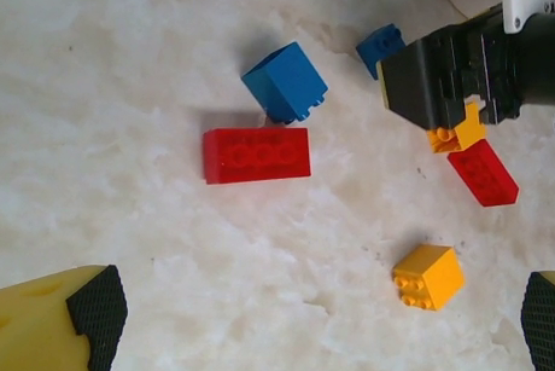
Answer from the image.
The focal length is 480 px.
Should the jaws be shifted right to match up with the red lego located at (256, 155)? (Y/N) N
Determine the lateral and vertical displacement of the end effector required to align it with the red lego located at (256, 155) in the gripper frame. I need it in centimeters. You'd move 4.0 centimetres left and 7.3 centimetres down.
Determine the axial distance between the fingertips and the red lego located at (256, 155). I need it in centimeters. 17.7 centimetres or so.
